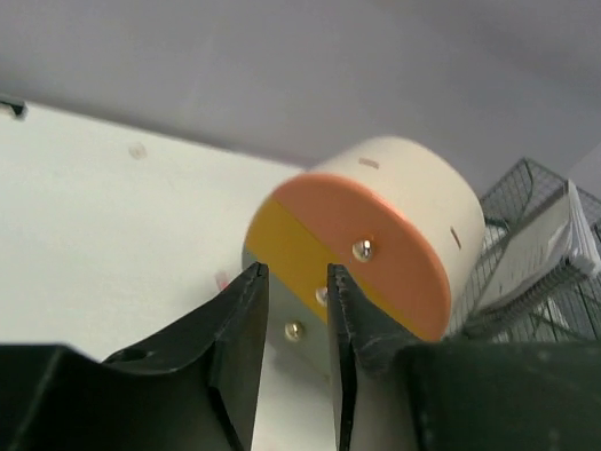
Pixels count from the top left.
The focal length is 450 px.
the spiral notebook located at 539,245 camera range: 23 inches.
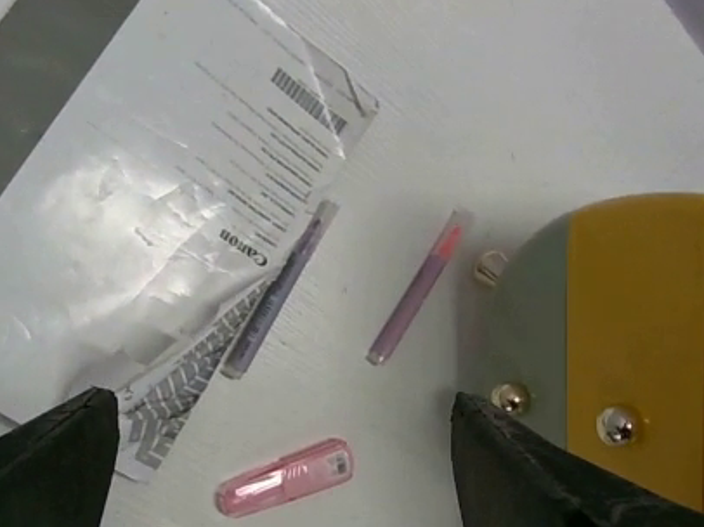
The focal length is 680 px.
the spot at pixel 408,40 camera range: 18 inches.
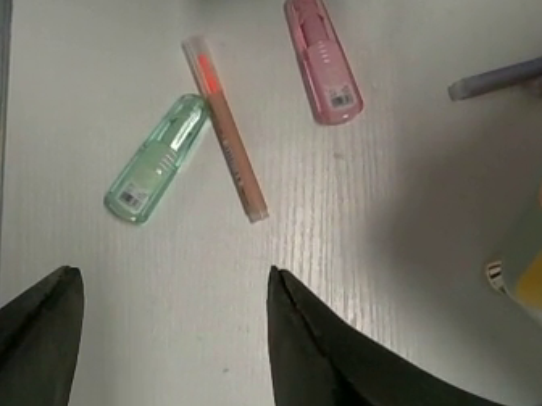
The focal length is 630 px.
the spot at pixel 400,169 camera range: 16 inches.
